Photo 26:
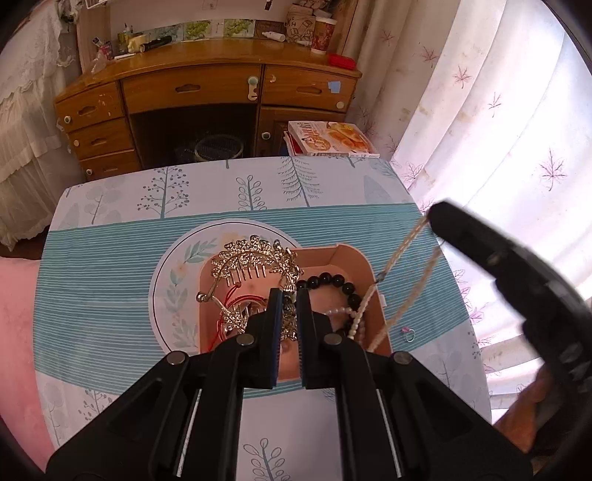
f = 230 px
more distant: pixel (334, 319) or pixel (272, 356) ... Pixel (334, 319).
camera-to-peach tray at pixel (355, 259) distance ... 23.7 cm.
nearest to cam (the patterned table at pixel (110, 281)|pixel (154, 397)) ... Pixel (154, 397).
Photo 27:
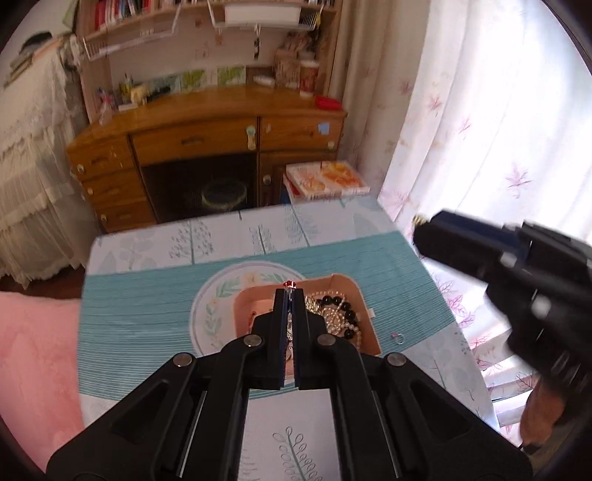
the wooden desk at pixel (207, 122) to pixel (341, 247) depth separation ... 28.4 cm.
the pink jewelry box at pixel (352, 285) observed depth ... 30.5 cm.
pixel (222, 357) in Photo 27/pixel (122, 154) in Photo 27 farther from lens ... Pixel (122, 154) in Photo 27.
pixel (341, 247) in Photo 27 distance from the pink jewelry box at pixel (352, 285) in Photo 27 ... 11.3 cm.
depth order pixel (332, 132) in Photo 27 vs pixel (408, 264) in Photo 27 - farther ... Pixel (332, 132) in Photo 27.
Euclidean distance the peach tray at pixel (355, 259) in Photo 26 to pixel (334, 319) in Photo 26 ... 6.8 cm.
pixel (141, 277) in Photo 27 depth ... 32.3 cm.
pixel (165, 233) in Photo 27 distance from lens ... 39.2 cm.
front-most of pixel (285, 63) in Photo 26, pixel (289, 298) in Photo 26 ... Pixel (289, 298) in Photo 26.
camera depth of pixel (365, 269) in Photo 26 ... 22.8 cm.
